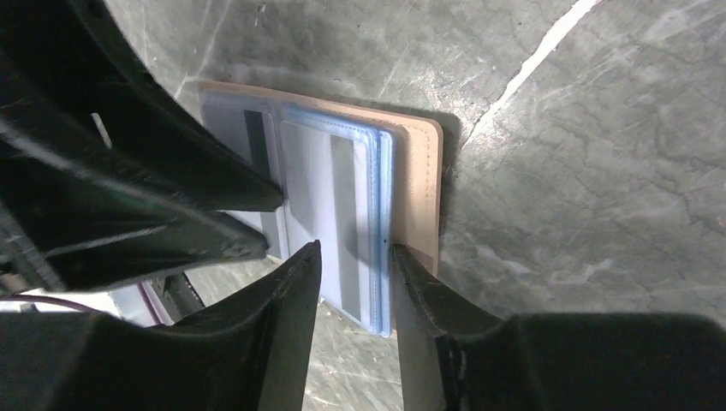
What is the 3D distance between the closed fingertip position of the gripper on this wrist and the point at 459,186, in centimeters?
4.9

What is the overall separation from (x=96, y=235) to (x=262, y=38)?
10.8 cm

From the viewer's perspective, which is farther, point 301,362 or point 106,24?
point 106,24

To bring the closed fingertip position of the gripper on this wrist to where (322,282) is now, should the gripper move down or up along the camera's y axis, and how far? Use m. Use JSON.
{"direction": "down", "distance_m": 0.020}

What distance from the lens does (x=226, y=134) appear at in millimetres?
198

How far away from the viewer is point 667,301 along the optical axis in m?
0.097

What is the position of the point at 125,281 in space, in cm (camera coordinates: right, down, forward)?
(-10.2, 3.2, 15.3)

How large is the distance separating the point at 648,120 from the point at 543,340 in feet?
0.267

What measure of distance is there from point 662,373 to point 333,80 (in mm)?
142

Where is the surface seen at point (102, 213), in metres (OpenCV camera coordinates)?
(-0.101, 0.004, 0.140)

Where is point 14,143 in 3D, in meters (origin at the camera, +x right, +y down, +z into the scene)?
(-0.106, -0.018, 0.109)

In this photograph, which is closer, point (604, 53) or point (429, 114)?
point (604, 53)

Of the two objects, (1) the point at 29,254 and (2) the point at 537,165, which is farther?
(1) the point at 29,254

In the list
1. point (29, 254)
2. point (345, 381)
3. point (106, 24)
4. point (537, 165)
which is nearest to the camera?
point (537, 165)

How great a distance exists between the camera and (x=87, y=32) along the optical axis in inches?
5.58

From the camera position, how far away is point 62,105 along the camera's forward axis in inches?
5.82

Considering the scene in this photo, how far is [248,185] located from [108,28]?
8.6 centimetres

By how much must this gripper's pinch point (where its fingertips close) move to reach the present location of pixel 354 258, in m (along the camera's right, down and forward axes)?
(-0.001, 0.005, 0.010)

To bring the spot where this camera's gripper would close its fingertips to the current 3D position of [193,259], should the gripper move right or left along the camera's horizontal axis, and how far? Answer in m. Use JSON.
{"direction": "left", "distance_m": 0.070}

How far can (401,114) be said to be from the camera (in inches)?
5.26

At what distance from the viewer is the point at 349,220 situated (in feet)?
0.502

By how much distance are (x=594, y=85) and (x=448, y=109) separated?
42mm

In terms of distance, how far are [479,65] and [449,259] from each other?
0.070m

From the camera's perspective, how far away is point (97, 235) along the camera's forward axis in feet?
0.460

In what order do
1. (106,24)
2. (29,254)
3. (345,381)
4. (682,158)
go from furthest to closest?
(345,381) > (106,24) > (29,254) > (682,158)

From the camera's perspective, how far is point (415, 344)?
75 millimetres

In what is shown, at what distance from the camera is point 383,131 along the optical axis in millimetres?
127
